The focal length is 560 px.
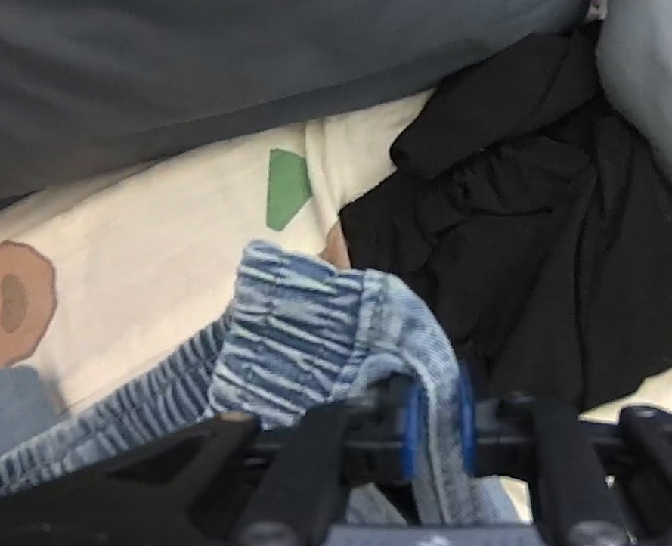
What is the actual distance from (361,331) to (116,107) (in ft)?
0.660

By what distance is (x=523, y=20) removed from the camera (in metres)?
0.292

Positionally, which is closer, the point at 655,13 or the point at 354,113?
the point at 655,13

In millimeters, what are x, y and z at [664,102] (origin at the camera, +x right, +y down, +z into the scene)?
(192, -101, 279)

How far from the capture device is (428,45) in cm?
28.9

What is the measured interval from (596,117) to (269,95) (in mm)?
206

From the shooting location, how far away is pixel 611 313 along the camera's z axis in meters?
0.307

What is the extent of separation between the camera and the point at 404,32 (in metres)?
0.281

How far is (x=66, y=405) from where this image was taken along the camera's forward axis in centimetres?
26.8

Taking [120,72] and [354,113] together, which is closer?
[120,72]

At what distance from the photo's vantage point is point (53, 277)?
0.291m

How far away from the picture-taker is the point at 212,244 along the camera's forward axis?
318 millimetres

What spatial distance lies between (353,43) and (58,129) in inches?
6.43

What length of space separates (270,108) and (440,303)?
15.0 cm

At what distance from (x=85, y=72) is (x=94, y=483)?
22.5 cm

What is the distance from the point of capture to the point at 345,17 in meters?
0.268

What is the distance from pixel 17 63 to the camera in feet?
0.716

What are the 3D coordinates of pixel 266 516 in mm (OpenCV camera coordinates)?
(-10, 31, 67)

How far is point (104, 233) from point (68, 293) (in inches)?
1.62

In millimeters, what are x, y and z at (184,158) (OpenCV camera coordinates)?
(-95, -69, 333)

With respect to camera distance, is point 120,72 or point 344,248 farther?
point 344,248
